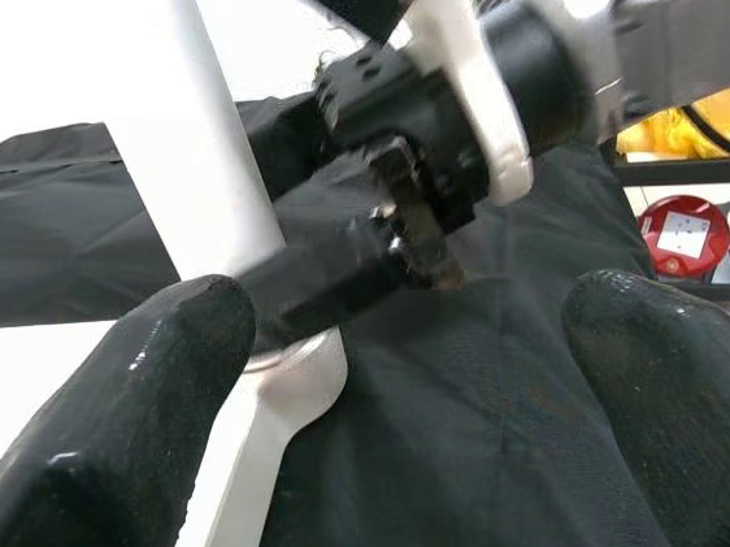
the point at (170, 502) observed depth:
67 millimetres
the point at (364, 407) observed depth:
223 millimetres
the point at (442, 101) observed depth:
135 millimetres
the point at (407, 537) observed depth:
177 millimetres
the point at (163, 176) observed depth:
171 millimetres
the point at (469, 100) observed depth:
131 millimetres
